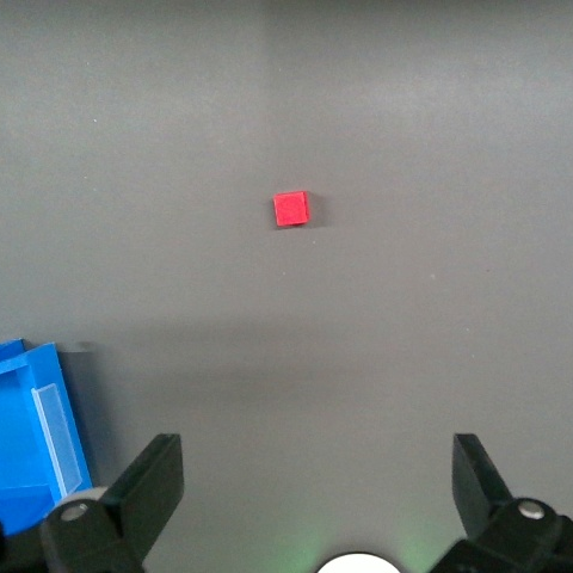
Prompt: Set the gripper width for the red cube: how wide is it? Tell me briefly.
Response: roughly 3.9 centimetres

